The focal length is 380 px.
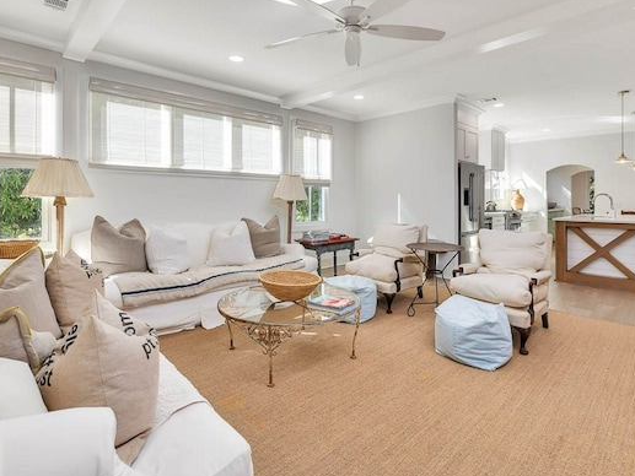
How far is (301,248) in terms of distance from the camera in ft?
15.6

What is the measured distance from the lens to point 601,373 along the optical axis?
2559mm

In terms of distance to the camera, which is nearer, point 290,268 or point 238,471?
point 238,471

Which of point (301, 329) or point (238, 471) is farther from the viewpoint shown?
point (301, 329)

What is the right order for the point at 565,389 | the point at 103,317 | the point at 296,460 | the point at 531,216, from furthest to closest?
the point at 531,216, the point at 565,389, the point at 296,460, the point at 103,317

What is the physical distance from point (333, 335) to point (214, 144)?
2.93m

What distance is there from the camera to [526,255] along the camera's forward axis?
3.45 meters

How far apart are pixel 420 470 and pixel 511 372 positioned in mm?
1267

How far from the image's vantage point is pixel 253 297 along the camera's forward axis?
2.97m

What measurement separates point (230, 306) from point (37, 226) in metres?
2.41

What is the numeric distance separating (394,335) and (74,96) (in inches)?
151

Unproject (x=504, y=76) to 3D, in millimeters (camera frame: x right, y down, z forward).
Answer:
(2229, -1926, 4527)

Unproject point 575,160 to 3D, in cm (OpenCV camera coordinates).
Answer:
(546, -165, 802)

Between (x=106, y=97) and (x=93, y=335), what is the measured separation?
3827 millimetres

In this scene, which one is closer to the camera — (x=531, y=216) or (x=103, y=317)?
(x=103, y=317)

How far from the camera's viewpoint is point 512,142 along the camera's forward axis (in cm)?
880

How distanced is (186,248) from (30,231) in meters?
1.45

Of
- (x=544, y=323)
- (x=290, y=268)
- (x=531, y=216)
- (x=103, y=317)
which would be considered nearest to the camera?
(x=103, y=317)

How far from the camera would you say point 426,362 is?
2.78 metres

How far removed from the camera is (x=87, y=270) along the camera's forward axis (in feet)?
7.17

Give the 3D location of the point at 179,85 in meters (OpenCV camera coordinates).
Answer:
(-1.61, -1.80, 4.53)

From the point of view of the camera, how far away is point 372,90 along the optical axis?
5093 millimetres

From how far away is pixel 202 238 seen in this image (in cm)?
422
